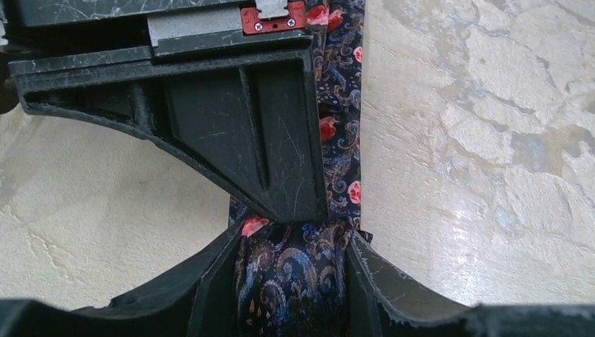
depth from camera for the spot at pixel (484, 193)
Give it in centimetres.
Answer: Approximately 17.1 centimetres
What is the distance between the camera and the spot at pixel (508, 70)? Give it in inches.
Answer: Approximately 8.3 inches
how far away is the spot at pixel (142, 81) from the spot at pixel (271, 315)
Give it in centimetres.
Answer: Approximately 8.9 centimetres
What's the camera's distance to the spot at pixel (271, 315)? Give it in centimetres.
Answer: Approximately 11.3 centimetres
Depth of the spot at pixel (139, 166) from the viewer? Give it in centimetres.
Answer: Approximately 19.1 centimetres
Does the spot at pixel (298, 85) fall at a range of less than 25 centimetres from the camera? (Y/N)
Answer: Y
